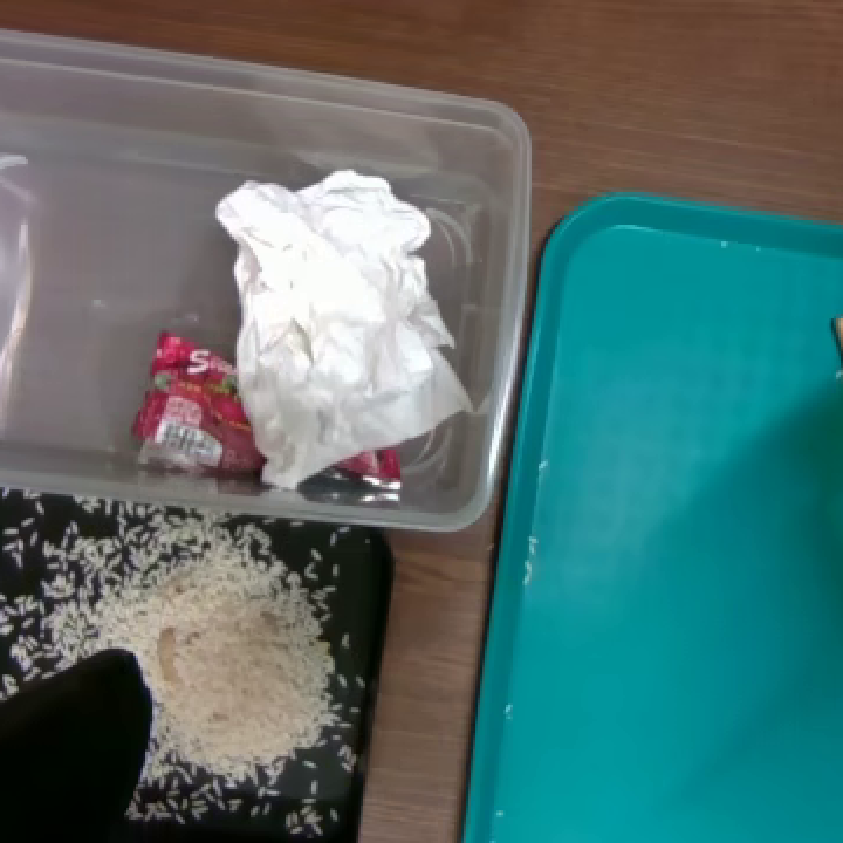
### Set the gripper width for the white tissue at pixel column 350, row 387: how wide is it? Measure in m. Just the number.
0.098

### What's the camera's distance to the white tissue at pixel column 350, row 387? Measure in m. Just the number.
0.375

